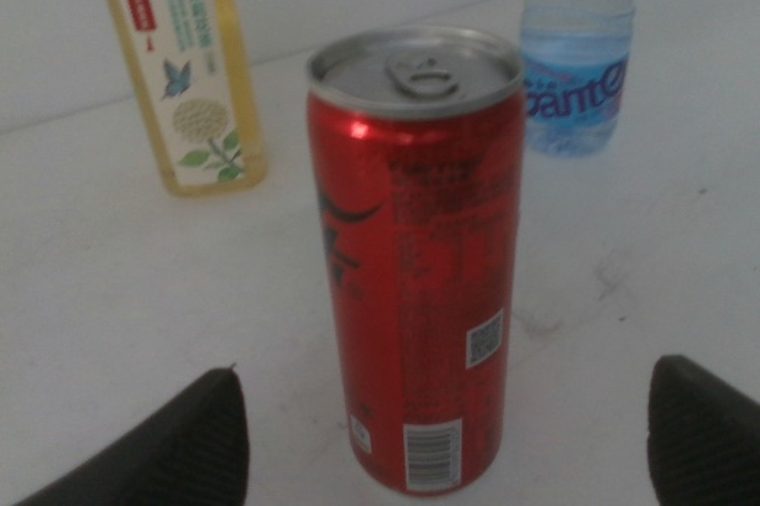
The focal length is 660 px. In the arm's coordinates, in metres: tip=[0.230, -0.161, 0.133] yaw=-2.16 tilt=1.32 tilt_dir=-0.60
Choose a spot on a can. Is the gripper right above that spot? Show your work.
Can: at (417, 98)
Where the gripper would land: below the picture
Error right in the picture ≈ -0.005 m
Error up in the picture ≈ 0.067 m
Picture right, in the arm's axes = (cos(yaw), sin(yaw)) = (cos(-2.16), sin(-2.16)) = (-0.556, -0.831)
Picture up, in the arm's axes = (-sin(yaw), cos(yaw)) = (0.831, -0.556)
Move = error right * picture right + error up * picture up = -0.005 * (-0.556, -0.831) + 0.067 * (0.831, -0.556) = (0.058, -0.033) m
New position = tip + move = (0.230, -0.161) + (0.058, -0.033) = (0.288, -0.194) m
Distance to move = sqrt(0.058^2 + (-0.033)^2) = 0.067 m
Lined up (within 0.02 m)? 0.067 >= 0.02, so no
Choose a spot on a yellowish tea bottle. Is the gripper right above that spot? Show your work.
Yellowish tea bottle: at (174, 15)
Where the gripper would land: below the picture
Error right in the picture ≈ -0.120 m
Error up in the picture ≈ 0.248 m
Picture right, in the arm's axes = (cos(yaw), sin(yaw)) = (cos(-2.16), sin(-2.16)) = (-0.556, -0.831)
Picture up, in the arm's axes = (-sin(yaw), cos(yaw)) = (0.831, -0.556)
Move = error right * picture right + error up * picture up = -0.120 * (-0.556, -0.831) + 0.248 * (0.831, -0.556) = (0.273, -0.038) m
New position = tip + move = (0.230, -0.161) + (0.273, -0.038) = (0.503, -0.199) m
Distance to move = sqrt(0.273^2 + (-0.038)^2) = 0.276 m
Lined up (within 0.02 m)? 0.276 >= 0.02, so no
